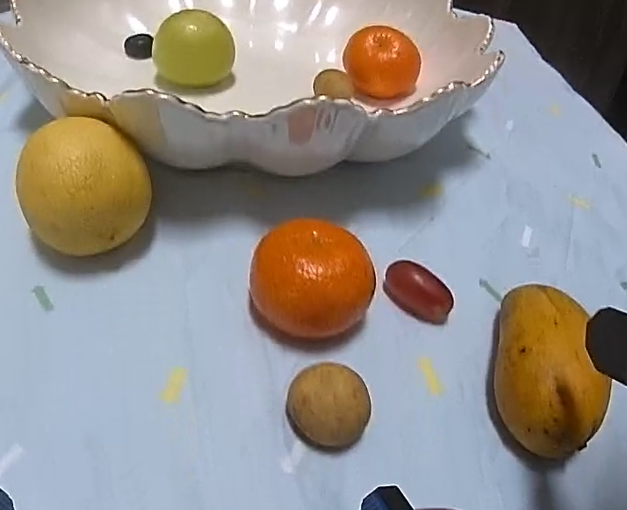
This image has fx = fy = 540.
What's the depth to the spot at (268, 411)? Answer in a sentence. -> The spot at (268, 411) has a depth from the camera of 17.6 centimetres.
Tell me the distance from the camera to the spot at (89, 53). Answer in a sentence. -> From the viewpoint of this photo, the spot at (89, 53) is 30.9 centimetres away.
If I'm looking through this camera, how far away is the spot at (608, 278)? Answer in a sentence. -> Seen from the camera, the spot at (608, 278) lies at a depth of 25.6 centimetres.
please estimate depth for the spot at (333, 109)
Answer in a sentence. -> The depth of the spot at (333, 109) is 19.6 centimetres.
